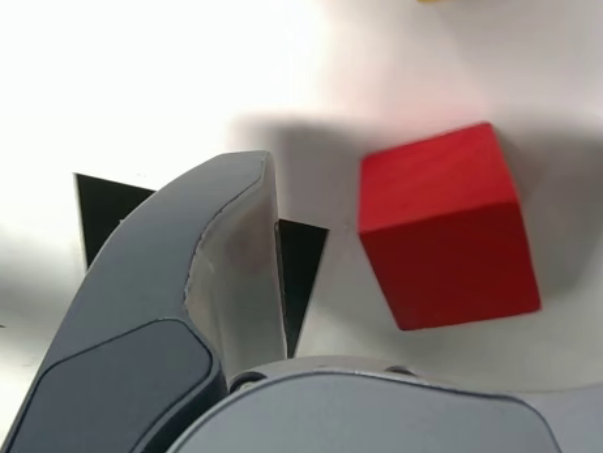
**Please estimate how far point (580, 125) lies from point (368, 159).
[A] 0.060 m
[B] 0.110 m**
A

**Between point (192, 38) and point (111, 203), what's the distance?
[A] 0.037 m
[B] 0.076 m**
B

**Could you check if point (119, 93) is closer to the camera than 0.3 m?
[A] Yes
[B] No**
A

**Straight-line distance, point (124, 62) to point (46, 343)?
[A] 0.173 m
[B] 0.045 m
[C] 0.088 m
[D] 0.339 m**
A

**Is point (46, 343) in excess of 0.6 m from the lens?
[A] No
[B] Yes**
A

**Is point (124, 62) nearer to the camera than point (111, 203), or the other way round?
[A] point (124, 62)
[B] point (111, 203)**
A

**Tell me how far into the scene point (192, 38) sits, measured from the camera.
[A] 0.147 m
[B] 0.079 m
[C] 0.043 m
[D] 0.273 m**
A

